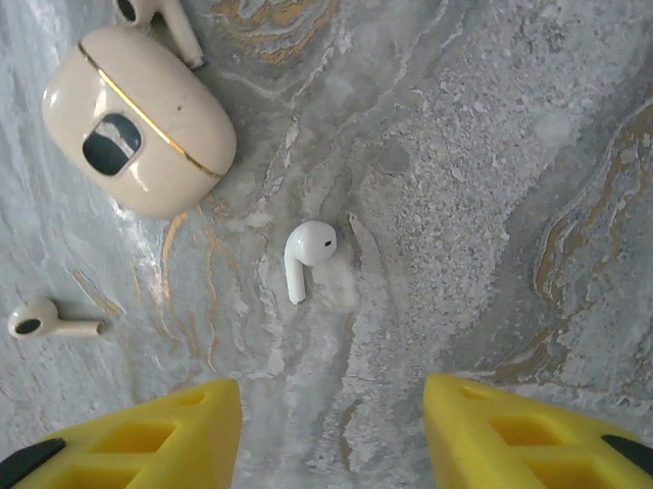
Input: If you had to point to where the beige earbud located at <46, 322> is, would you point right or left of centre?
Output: left
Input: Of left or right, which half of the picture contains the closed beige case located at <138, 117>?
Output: left
